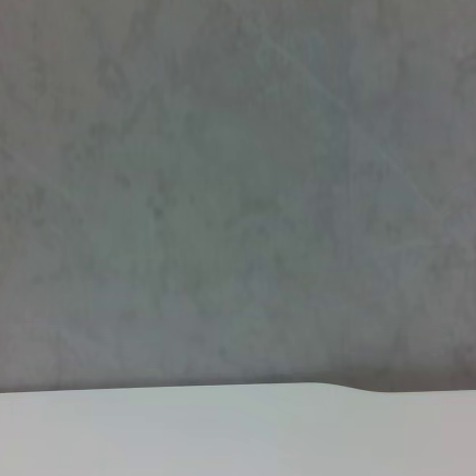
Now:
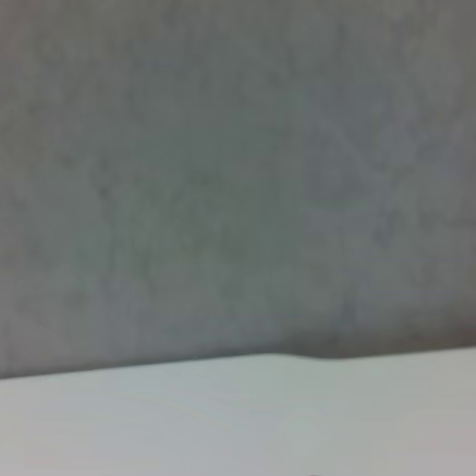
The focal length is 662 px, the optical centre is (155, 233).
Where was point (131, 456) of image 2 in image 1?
[178, 475]
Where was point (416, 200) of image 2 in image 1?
[472, 235]
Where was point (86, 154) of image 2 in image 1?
[143, 174]
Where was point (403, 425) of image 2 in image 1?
[453, 461]
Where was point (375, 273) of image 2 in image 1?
[427, 306]
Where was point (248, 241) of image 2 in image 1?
[300, 267]
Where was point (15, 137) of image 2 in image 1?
[76, 156]
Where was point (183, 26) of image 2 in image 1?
[245, 54]
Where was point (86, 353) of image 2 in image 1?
[133, 369]
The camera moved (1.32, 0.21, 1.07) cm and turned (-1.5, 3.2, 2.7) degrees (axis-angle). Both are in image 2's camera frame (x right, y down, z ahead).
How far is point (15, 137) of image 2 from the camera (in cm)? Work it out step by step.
Same point in image 1: (76, 156)
Lens distortion: small
With the camera's turn undone = (76, 156) rotated by (1.5, -3.2, -2.7) degrees = (34, 142)
Disparity in x = 34 - 15 = 19 px
Pixels from centre = 34 - 155 = -121 px
Depth = (focal length * move right - pixels from centre * move ahead) / disparity = (662 * 1.32 - (-121) * 1.07) / 19 = (873.84 - (-129.47)) / 19 = 1003.31 / 19 = 52.8 cm
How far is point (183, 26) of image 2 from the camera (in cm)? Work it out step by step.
Same point in image 1: (245, 54)
Lens distortion: small
With the camera's turn undone = (245, 54) rotated by (1.5, -3.2, -2.7) degrees = (199, 33)
Disparity in x = 199 - 183 = 16 px
Pixels from centre = 199 - 155 = 44 px
Depth = (focal length * move right - pixels from centre * move ahead) / disparity = (662 * 1.32 - 44 * 1.07) / 16 = (873.84 - 47.08) / 16 = 826.76 / 16 = 51.7 cm
